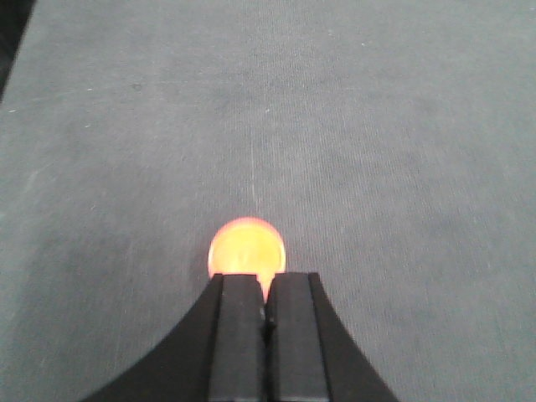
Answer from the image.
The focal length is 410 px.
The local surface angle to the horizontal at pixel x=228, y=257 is 9°.
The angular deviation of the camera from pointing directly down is 26°.
